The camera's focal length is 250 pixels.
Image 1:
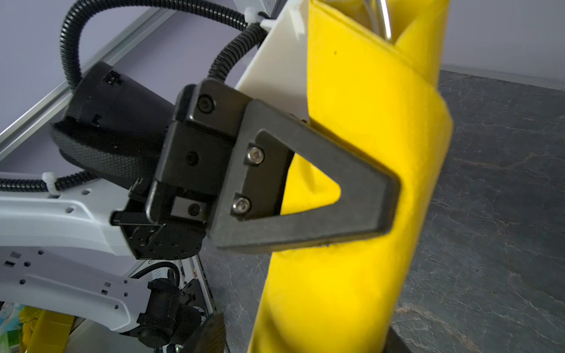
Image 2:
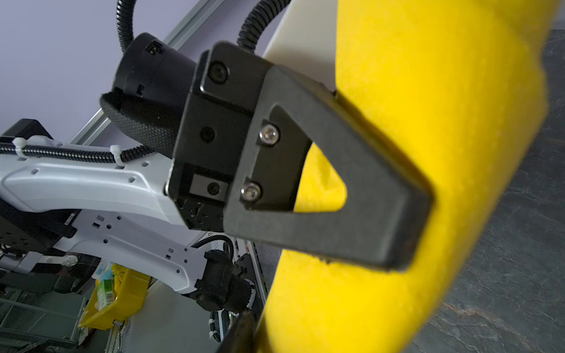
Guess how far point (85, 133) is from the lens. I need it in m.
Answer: About 0.583 metres
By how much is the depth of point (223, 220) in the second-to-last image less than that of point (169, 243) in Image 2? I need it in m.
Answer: 0.289 metres
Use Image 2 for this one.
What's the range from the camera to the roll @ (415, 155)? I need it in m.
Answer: About 0.047 metres
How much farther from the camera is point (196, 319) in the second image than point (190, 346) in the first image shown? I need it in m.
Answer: 0.507 metres
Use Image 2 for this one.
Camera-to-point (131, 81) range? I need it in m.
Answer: About 0.146 metres
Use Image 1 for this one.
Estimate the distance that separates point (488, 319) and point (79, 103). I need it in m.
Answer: About 0.446 metres
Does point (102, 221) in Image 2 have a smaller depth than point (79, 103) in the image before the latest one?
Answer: No
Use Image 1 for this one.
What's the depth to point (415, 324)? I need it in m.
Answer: About 0.324 metres
